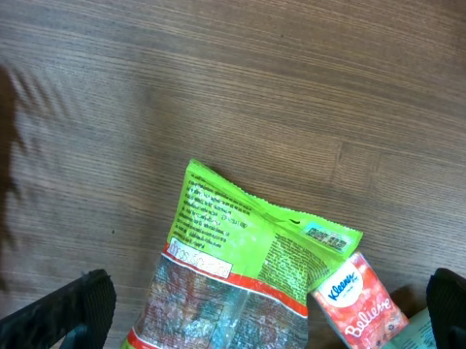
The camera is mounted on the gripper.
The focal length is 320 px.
To center on the green plastic snack packet at pixel (250, 253), the arm must translate left.
The along-axis distance from the fingertips to the green plastic snack packet at pixel (250, 253) works out to 0.104 metres.
